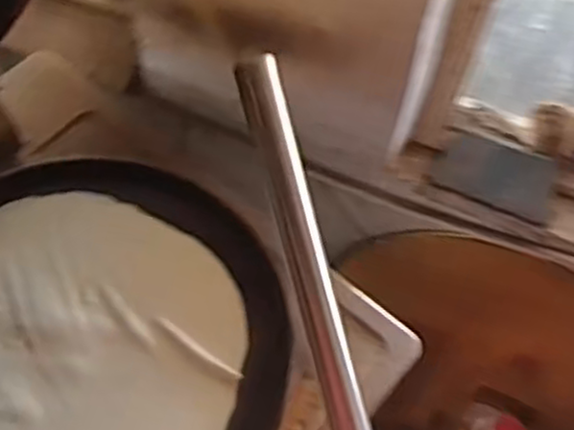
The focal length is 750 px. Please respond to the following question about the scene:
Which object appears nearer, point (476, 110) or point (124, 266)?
point (124, 266)

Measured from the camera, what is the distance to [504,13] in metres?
1.078

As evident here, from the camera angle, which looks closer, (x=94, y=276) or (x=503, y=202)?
(x=94, y=276)

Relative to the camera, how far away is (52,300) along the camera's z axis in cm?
94.2

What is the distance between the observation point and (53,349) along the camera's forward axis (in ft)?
2.978

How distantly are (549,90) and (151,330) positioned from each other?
0.679m

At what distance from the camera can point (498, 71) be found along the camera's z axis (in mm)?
1143

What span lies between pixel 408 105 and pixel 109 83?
519 millimetres

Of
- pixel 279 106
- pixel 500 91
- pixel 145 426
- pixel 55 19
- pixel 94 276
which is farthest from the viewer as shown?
pixel 55 19

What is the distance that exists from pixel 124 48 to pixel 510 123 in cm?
63.6

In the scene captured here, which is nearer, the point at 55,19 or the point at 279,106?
the point at 279,106

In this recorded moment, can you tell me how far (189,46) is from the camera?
1.186 m

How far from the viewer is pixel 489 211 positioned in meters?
1.185

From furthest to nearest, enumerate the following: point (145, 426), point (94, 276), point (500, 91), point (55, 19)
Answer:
point (55, 19) > point (500, 91) > point (94, 276) > point (145, 426)

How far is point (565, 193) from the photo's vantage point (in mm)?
1183

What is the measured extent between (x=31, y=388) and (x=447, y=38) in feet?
2.300

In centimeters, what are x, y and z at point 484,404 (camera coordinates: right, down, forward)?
(38.7, 37.5, 151.3)

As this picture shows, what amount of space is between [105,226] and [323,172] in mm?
402

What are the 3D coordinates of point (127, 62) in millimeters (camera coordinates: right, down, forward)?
(-275, -262, 1276)

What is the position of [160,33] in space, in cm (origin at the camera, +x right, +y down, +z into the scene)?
(-19.9, -28.6, 117.1)

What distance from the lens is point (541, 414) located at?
4.760 feet

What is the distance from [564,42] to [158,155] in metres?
0.620

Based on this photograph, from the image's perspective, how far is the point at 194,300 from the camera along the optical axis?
0.941 m
